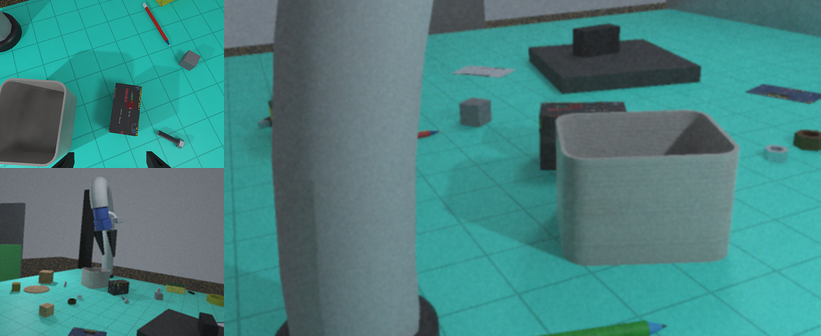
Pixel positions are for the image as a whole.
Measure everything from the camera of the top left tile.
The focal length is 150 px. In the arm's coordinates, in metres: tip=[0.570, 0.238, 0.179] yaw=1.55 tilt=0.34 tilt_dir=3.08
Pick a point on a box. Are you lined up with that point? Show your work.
Box: at (125, 109)
Where the gripper would land: (109, 139)
Error right in the picture ~ 0.027 m
Error up in the picture ~ 0.051 m
Picture right, in the arm's axes = (cos(yaw), sin(yaw)) = (cos(1.55), sin(1.55)) = (0.021, 1.000)
Picture up, in the arm's axes = (-sin(yaw), cos(yaw)) = (-1.000, 0.021)
Move = error right * picture right + error up * picture up = 0.027 * (0.021, 1.000) + 0.051 * (-1.000, 0.021) = (-0.050, 0.028) m
Target = tip + move = (0.570, 0.238) + (-0.050, 0.028) = (0.520, 0.266) m
Distance to move = sqrt((-0.050)**2 + 0.028**2) = 0.057 m
Lined up (within 0.02 m)? 0.057 >= 0.02, so no
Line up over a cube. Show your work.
Cube: at (189, 60)
Where the gripper would land: (109, 139)
Error right in the picture ~ 0.161 m
Error up in the picture ~ 0.148 m
Picture right, in the arm's axes = (cos(yaw), sin(yaw)) = (cos(1.55), sin(1.55)) = (0.021, 1.000)
Picture up, in the arm's axes = (-sin(yaw), cos(yaw)) = (-1.000, 0.021)
Move = error right * picture right + error up * picture up = 0.161 * (0.021, 1.000) + 0.148 * (-1.000, 0.021) = (-0.145, 0.164) m
Target = tip + move = (0.570, 0.238) + (-0.145, 0.164) = (0.425, 0.402) m
Distance to move = sqrt((-0.145)**2 + 0.164**2) = 0.219 m
Already lined up (within 0.02 m)? 0.219 >= 0.02, so no
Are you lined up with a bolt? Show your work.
Bolt: at (172, 139)
Where the gripper would land: (109, 139)
Error right in the picture ~ 0.114 m
Error up in the picture ~ -0.001 m
Picture right, in the arm's axes = (cos(yaw), sin(yaw)) = (cos(1.55), sin(1.55)) = (0.021, 1.000)
Picture up, in the arm's axes = (-sin(yaw), cos(yaw)) = (-1.000, 0.021)
Move = error right * picture right + error up * picture up = 0.114 * (0.021, 1.000) + (-0.001) * (-1.000, 0.021) = (0.003, 0.114) m
Target = tip + move = (0.570, 0.238) + (0.003, 0.114) = (0.573, 0.352) m
Distance to move = sqrt(0.003**2 + 0.114**2) = 0.114 m
Lined up (within 0.02 m)? 0.114 >= 0.02, so no
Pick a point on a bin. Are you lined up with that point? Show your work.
Bin: at (35, 121)
Where the gripper would land: (109, 139)
Error right in the picture ~ -0.139 m
Error up in the picture ~ 0.035 m
Picture right, in the arm's axes = (cos(yaw), sin(yaw)) = (cos(1.55), sin(1.55)) = (0.021, 1.000)
Picture up, in the arm's axes = (-sin(yaw), cos(yaw)) = (-1.000, 0.021)
Move = error right * picture right + error up * picture up = -0.139 * (0.021, 1.000) + 0.035 * (-1.000, 0.021) = (-0.038, -0.138) m
Target = tip + move = (0.570, 0.238) + (-0.038, -0.138) = (0.532, 0.100) m
Distance to move = sqrt((-0.038)**2 + (-0.138)**2) = 0.143 m
Lined up (within 0.02 m)? 0.143 >= 0.02, so no
